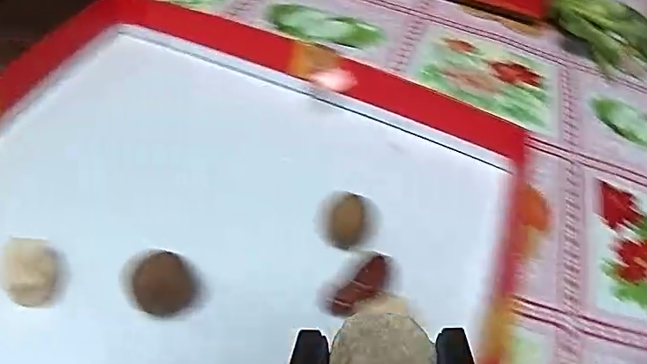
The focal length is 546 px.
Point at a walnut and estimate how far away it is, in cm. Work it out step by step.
Pixel: (348, 219)
Endpoints: (347, 193), (347, 251)
Size in the image = 251 − 193 = 58 px
Real size ≈ 2.4 cm
Distance from the camera = focal length × real size / size in the image = 546 × 2.4 / 58 = 22.6 cm
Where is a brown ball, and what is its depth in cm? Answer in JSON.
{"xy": [162, 283], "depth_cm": 18.0}
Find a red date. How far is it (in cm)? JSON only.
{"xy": [361, 283], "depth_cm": 20.7}
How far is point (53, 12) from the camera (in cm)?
92.4
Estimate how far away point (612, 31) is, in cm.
44.7
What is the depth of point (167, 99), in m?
0.277
